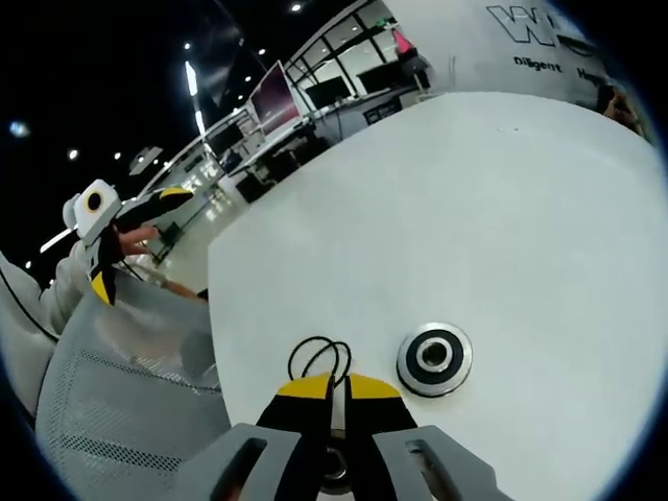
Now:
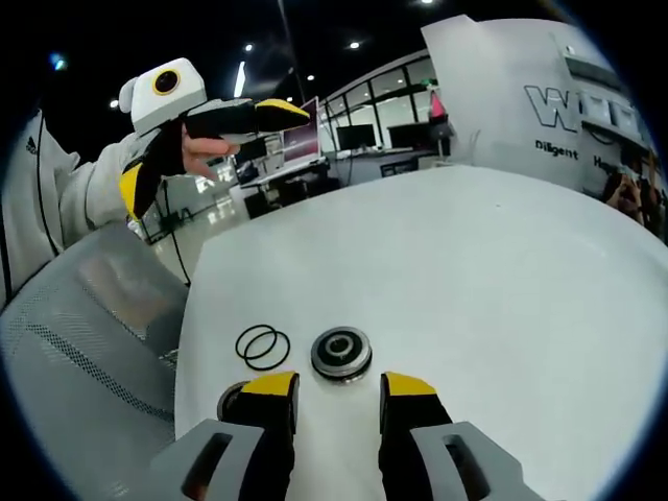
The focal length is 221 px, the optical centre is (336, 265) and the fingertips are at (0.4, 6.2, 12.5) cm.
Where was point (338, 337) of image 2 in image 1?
[430, 341]
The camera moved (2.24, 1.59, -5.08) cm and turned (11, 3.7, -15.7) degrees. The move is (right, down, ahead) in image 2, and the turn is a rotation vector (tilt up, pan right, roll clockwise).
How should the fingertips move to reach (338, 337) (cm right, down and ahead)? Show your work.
Same point in image 1: (430, 341)
Lens distortion: significant, but it mostly cancels in the depth
Without the rotation = (430, 341) rotated by (-11, -3.7, 15.7) degrees = (391, 413)
Parallax in y = 413 - 337 = 76 px
Pixels from centre = 413 - 265 = 148 px
Depth = (focal length × move down - pixels from centre × move ahead) / parallax = (221 × 1.59 - 148 × (-5.08)) / 76 = (351.39 - (-751.84)) / 76 = 1103.23 / 76 = 14.5 cm
Right of the camera ≈ 0.1 cm
Down from the camera ≈ 4.9 cm
Offset = (right, down, depth) - fingertips = (0.1, 4.9, 14.5) - (0.4, 6.2, 12.5) = (-0.3, -1.3, 2.0) cm
Between the fingers? no
